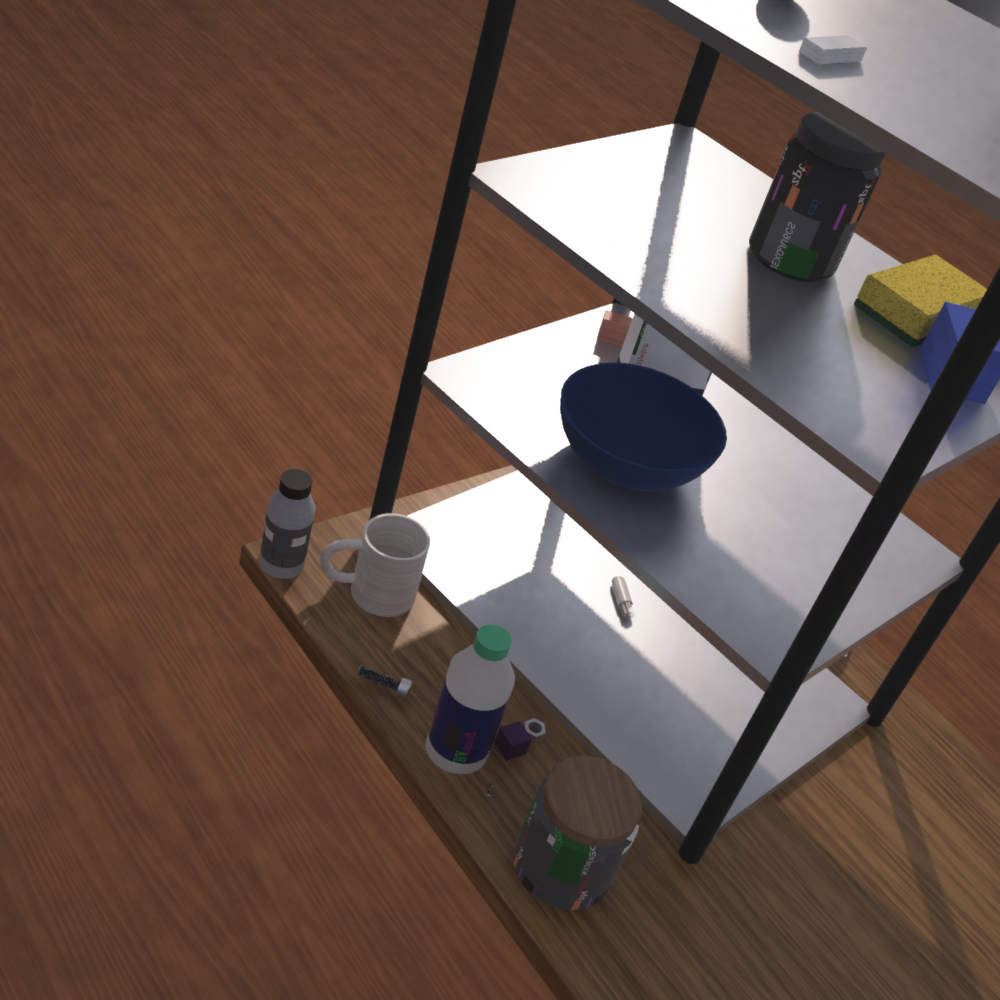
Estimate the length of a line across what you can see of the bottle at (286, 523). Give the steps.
True span ≈ 4.4 cm
Opposite edges: (266, 520), (311, 527)
Span in the image = √((311 − 266)² + (527 − 520)²) = 46 px
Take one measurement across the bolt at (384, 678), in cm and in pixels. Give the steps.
True span ≈ 5.2 cm
Opposite edges: (360, 666), (409, 691)
Span in the image = √((409 − 360)² + (691 − 666)²) = 55 px
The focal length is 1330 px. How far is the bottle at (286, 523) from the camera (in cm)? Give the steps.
Depth = focal length × true span / span in the image = 1330 × 4.4 / 46 = 127.2 cm
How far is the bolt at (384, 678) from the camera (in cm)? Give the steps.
Depth = focal length × true span / span in the image = 1330 × 5.2 / 55 = 125.7 cm
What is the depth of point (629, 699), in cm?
128.3
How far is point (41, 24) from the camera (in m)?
3.77
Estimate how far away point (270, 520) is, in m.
1.27
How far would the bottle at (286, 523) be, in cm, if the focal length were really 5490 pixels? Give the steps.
Depth = focal length × true span / span in the image = 5490 × 4.4 / 46 = 525.1 cm
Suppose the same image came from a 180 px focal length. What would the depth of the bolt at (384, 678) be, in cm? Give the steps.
Depth = focal length × true span / span in the image = 180 × 5.2 / 55 = 17.0 cm
